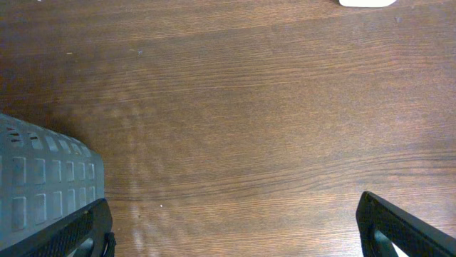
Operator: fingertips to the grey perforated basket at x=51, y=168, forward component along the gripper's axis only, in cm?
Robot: ~12.6 cm
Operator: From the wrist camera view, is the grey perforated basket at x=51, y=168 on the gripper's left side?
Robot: yes
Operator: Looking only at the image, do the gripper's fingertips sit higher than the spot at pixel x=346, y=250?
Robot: yes
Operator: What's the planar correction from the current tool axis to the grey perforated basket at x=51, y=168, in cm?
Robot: left: 18.5 cm, down: 7.1 cm
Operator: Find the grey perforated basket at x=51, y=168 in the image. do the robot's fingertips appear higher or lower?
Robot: lower
